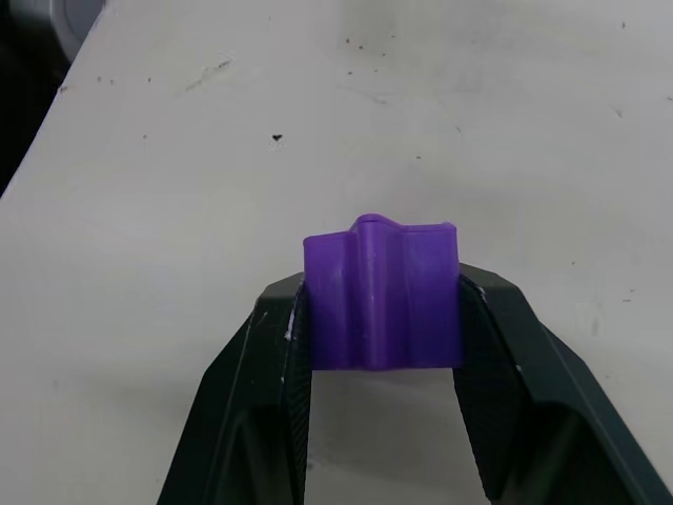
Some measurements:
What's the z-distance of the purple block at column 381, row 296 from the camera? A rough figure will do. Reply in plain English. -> I'd say 8 cm.
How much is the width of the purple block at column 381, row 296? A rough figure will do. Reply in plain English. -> Best guess: 3 cm.
